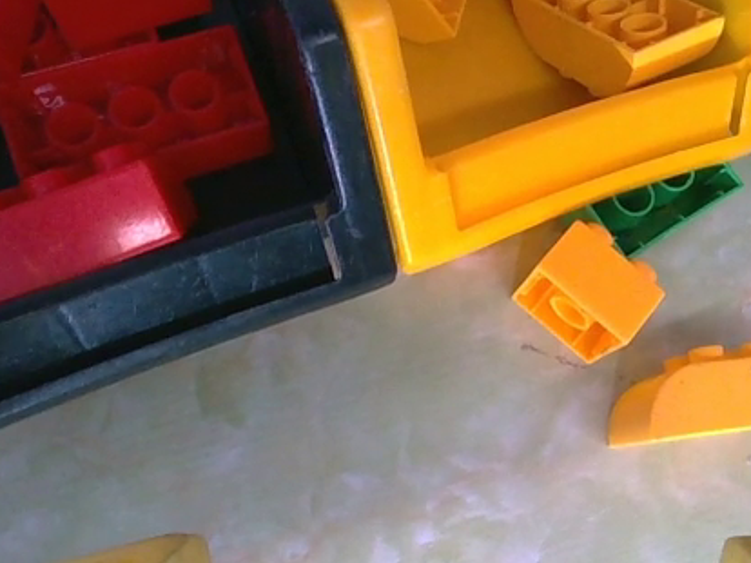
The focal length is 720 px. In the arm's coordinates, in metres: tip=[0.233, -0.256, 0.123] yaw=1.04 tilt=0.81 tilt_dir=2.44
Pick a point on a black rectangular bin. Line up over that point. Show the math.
Black rectangular bin: pixel (292, 240)
Spot straight below the gripper: (394, 519)
Error right in the image: about -0.030 m
Error up in the image: about 0.063 m
Image right, in the arm's axes = (cos(yaw), sin(yaw)) = (cos(1.04), sin(1.04)) = (0.506, 0.862)
Image up, in the arm's axes = (-sin(yaw), cos(yaw)) = (-0.862, 0.506)
Move = error right * image right + error up * image up = -0.030 * (0.506, 0.862) + 0.063 * (-0.862, 0.506) = (-0.069, 0.006) m
Target = tip + move = (0.233, -0.256) + (-0.069, 0.006) = (0.164, -0.250) m
Length of the move = sqrt((-0.069)^2 + 0.006^2) = 0.069 m
Lined up before the move (within 0.02 m)? 0.069 >= 0.02, so no
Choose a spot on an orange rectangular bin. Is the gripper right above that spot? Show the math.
Orange rectangular bin: pixel (494, 146)
Spot straight below the gripper: (394, 519)
Error right in the image: about 0.017 m
Error up in the image: about 0.089 m
Image right, in the arm's axes = (cos(yaw), sin(yaw)) = (cos(1.04), sin(1.04)) = (0.506, 0.862)
Image up, in the arm's axes = (-sin(yaw), cos(yaw)) = (-0.862, 0.506)
Move = error right * image right + error up * image up = 0.017 * (0.506, 0.862) + 0.089 * (-0.862, 0.506) = (-0.068, 0.060) m
Target = tip + move = (0.233, -0.256) + (-0.068, 0.060) = (0.165, -0.196) m
Length of the move = sqrt((-0.068)^2 + 0.060^2) = 0.091 m
Lined up (within 0.02 m)? 0.091 >= 0.02, so no
